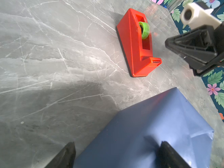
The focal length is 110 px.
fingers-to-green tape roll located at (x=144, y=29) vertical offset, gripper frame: Up: 73 mm
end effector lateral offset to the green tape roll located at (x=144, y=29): Right: 67 mm
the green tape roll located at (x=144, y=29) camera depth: 277 mm
